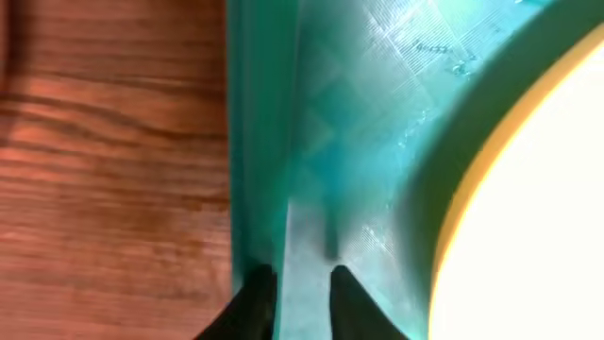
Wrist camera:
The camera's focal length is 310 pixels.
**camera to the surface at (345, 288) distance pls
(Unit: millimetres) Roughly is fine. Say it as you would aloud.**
Seventy-six millimetres

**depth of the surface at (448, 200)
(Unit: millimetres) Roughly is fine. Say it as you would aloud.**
Ninety-four millimetres

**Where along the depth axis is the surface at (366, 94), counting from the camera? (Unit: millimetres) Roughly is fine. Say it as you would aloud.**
Eighty-three millimetres

